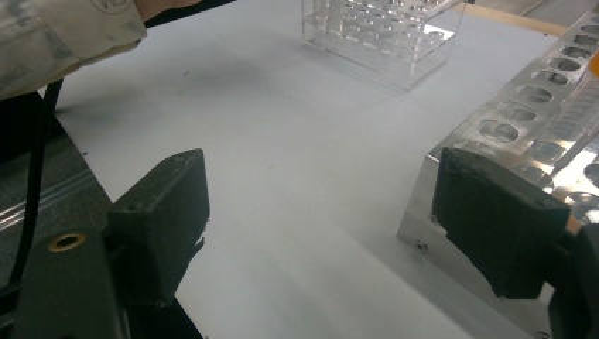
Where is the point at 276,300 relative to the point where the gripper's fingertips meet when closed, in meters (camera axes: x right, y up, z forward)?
(-0.022, -0.068, 0.062)

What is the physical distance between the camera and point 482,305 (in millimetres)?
167

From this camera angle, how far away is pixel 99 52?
0.263 m

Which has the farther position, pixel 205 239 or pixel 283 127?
pixel 283 127

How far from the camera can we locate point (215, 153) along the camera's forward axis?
258 millimetres

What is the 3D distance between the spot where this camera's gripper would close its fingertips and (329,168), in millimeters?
130

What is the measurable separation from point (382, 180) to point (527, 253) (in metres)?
0.160

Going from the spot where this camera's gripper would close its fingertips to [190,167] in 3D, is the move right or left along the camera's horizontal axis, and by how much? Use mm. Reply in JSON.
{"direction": "left", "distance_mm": 40}

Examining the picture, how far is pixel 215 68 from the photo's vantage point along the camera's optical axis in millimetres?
352

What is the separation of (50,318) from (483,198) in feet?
0.309

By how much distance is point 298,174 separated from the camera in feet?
0.783

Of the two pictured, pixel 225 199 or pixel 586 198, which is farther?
pixel 225 199

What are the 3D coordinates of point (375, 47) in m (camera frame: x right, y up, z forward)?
(0.078, 0.125, 0.314)

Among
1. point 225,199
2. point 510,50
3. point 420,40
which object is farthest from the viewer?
point 510,50

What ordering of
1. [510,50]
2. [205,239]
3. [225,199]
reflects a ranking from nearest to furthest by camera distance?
[205,239] < [225,199] < [510,50]

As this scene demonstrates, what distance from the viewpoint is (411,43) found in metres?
0.282

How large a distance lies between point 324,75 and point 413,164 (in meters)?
0.149

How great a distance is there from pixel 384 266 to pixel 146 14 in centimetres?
28.7

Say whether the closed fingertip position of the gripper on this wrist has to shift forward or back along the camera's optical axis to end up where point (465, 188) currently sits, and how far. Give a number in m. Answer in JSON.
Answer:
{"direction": "back", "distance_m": 0.027}

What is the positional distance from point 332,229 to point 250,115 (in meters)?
0.144

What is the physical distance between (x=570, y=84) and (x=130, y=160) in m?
0.313

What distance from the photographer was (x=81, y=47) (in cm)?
25.5

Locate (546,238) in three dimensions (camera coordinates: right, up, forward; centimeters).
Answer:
(5.6, -1.6, 6.9)

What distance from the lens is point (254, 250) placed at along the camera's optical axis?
196 millimetres

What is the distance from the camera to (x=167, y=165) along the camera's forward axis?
0.087 metres

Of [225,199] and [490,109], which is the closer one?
[490,109]

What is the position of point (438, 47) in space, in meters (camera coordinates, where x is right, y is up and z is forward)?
(0.140, 0.123, 0.307)
